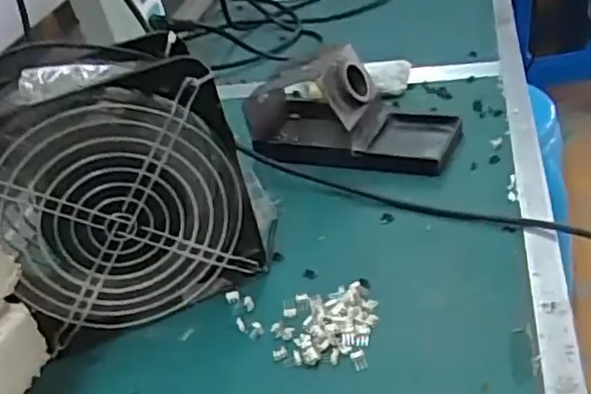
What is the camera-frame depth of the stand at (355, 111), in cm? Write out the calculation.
Edge pixels: (243, 103), (461, 125)
True span across the view: about 17.2 cm
Span in pixels = sqrt((461 - 243)^2 + (125 - 103)^2) = 219 px
Focal length: about 650 px
Distance from the camera = focal length * true span / span in pixels = 650 * 17.2 / 219 = 51.1 cm
